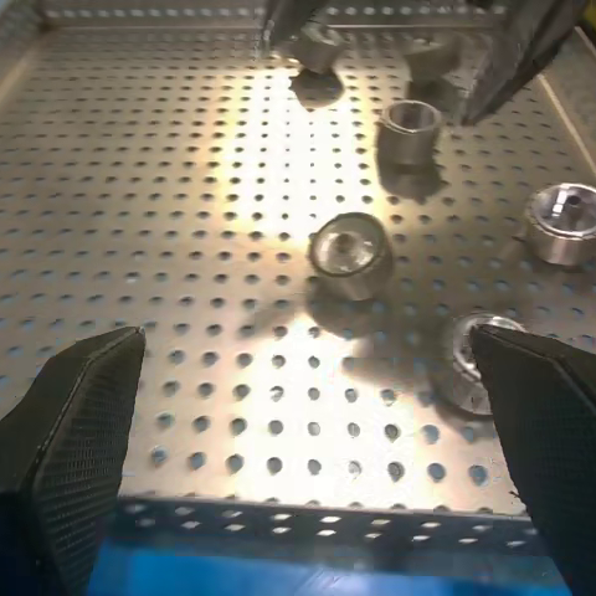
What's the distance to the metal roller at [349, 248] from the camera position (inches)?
8.6
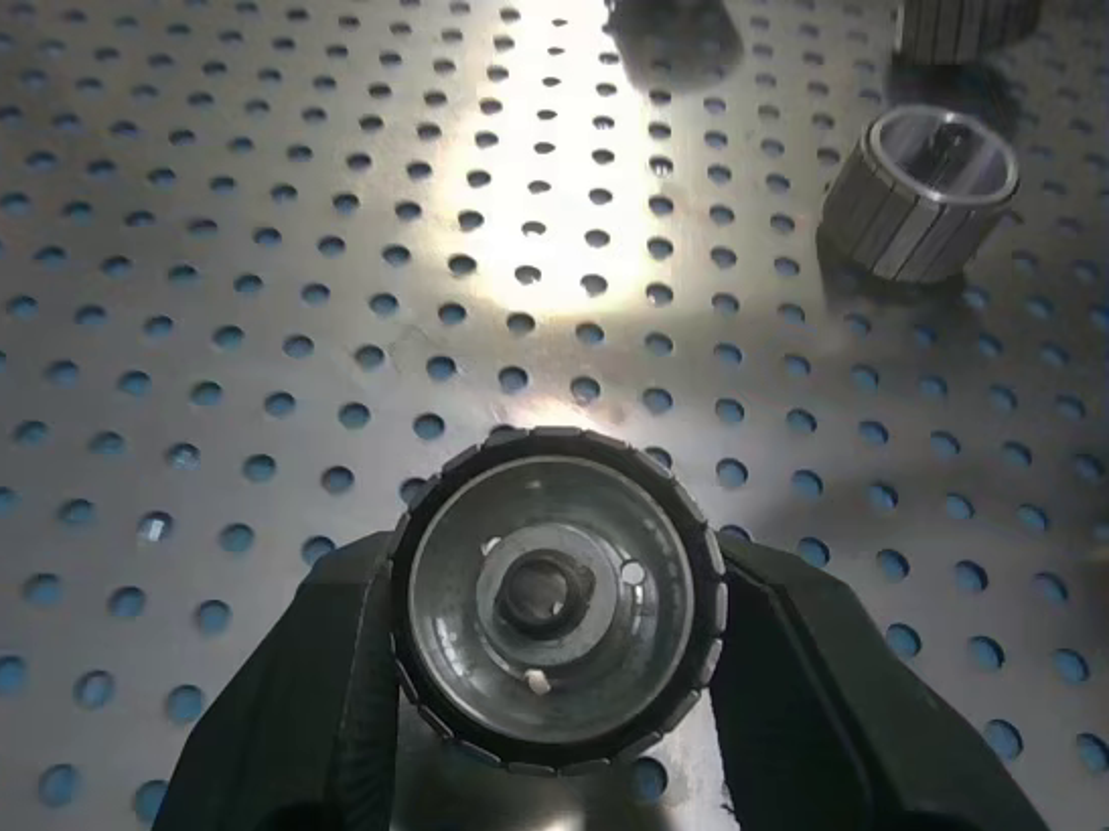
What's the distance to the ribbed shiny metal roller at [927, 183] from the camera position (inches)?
7.3
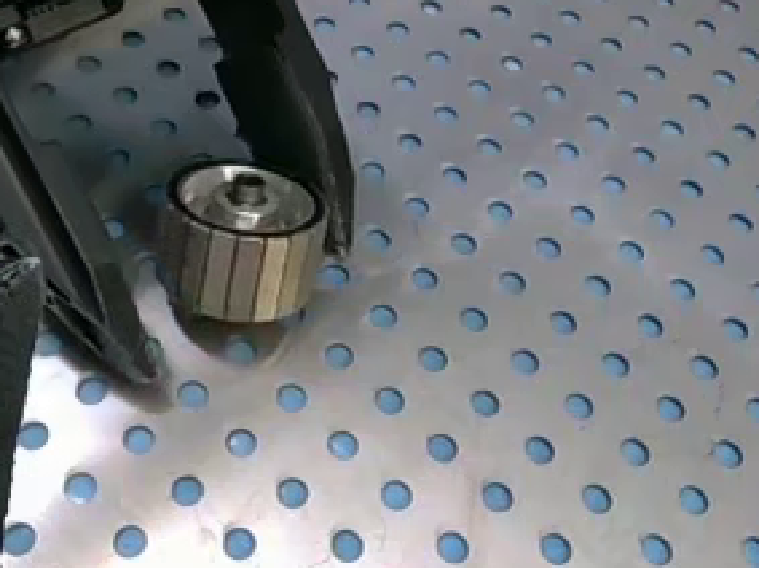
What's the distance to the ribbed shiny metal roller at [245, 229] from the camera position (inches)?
8.5
